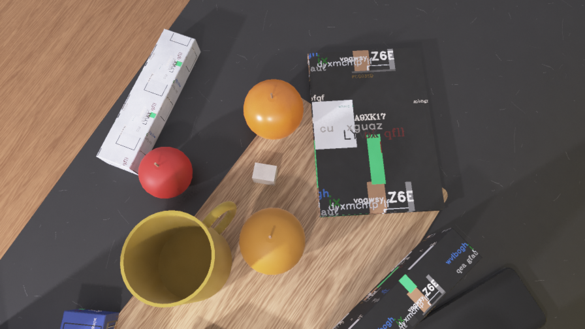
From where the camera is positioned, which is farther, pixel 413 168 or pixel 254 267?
pixel 413 168

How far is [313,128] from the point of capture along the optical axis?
52.6cm

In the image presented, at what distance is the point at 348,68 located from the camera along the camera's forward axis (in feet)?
1.794

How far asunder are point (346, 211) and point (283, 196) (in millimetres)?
80

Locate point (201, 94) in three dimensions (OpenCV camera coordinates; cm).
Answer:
(-12.3, -9.4, 55.3)

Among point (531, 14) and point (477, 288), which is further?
point (531, 14)

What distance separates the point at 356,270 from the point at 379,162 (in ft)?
0.440

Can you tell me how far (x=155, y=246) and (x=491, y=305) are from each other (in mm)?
389

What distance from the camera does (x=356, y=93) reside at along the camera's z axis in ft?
1.761

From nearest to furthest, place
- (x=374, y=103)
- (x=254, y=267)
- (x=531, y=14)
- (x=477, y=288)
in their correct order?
1. (x=254, y=267)
2. (x=477, y=288)
3. (x=374, y=103)
4. (x=531, y=14)

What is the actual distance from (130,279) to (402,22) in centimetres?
47.9

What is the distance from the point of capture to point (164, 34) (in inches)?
21.36

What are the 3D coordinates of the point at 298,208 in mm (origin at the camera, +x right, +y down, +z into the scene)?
(8, 54, 506)

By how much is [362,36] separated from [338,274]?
32.6cm

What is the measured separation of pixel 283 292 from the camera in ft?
1.570

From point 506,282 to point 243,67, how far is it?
424mm

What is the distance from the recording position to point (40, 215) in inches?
20.12

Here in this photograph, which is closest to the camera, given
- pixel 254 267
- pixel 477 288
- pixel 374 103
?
pixel 254 267

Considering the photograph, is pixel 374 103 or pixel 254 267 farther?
pixel 374 103

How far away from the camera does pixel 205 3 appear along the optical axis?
1.947 feet

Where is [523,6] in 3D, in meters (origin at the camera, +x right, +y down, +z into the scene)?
(0.330, -0.225, 0.584)

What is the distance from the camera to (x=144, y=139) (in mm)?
503

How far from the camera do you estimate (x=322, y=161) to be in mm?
512
